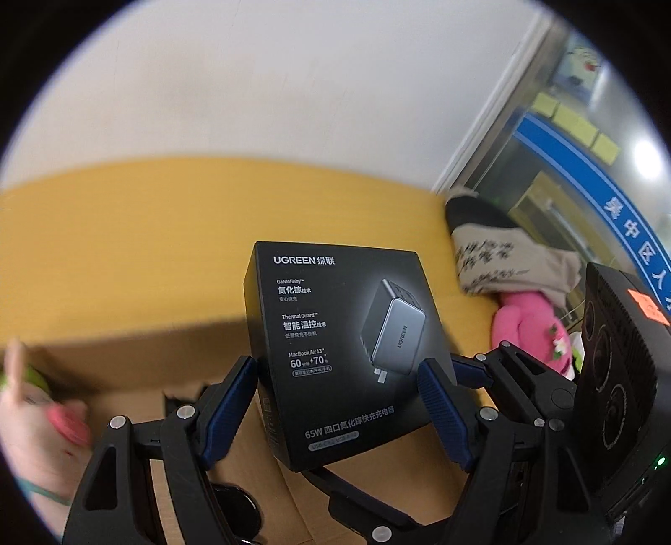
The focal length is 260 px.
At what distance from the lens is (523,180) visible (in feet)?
1.936

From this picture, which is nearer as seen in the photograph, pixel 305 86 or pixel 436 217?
pixel 305 86

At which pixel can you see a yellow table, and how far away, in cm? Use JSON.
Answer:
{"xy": [125, 252], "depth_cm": 23.8}

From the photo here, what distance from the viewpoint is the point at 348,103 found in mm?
450

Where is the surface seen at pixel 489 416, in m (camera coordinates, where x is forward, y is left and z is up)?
(0.068, -0.051, -0.042)

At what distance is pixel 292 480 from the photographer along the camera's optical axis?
0.168m

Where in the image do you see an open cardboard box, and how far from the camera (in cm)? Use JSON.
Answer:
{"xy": [268, 474], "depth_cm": 16.5}

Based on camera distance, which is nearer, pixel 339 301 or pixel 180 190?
pixel 339 301

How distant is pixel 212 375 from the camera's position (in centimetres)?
18.8

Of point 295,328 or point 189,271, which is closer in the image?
point 295,328

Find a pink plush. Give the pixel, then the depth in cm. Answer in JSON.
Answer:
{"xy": [529, 336], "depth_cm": 34.5}

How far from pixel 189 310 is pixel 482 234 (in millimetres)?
559

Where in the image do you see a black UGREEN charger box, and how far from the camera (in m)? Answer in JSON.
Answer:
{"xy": [335, 348], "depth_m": 0.099}

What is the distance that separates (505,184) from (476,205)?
0.779 ft

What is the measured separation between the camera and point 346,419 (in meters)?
0.092

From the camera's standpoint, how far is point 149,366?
0.477 feet

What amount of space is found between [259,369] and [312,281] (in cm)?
4.5

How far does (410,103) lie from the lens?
1.584ft

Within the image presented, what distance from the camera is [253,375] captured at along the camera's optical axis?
0.346ft

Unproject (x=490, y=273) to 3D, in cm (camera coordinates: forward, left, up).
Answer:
(40.8, -27.9, 3.2)

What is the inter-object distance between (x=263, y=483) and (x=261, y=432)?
4.6 cm
